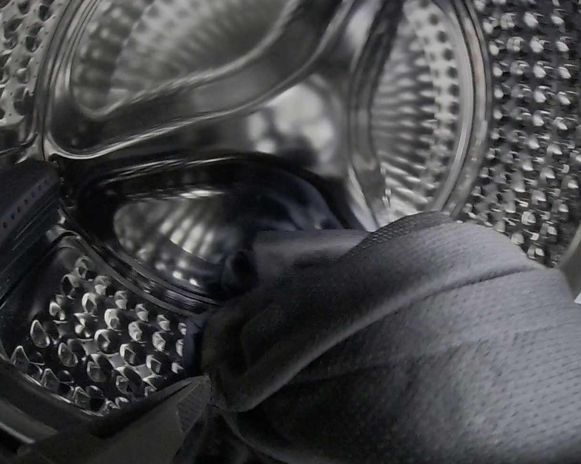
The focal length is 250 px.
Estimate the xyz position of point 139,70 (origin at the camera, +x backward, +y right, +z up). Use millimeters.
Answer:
(-181, -135, 144)

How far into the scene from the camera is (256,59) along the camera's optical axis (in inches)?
7.36

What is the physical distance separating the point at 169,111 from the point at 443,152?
0.331 meters

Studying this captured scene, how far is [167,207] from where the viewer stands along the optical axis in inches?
9.93

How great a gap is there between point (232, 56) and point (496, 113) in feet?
0.966

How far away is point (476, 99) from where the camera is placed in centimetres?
24.0

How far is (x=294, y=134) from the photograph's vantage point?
0.215 metres

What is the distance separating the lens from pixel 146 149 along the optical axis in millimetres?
210

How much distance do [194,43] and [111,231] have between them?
0.203 meters

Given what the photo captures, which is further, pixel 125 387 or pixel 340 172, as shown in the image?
pixel 340 172

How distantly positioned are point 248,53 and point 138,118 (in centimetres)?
11.1

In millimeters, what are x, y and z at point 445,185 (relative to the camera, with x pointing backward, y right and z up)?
(-305, 214, 70)

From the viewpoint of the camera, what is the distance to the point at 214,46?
18.0cm

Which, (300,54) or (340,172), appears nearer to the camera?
(300,54)

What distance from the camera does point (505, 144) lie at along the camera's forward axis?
0.221m

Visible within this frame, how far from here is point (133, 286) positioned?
0.838 ft

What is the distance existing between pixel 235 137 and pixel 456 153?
0.931 ft

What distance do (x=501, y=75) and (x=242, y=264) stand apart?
0.355 m

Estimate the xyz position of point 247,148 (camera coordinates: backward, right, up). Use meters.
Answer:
(-0.216, -0.039, 0.074)

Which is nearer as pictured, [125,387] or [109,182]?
[125,387]

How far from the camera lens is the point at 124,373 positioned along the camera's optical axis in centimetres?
17.3
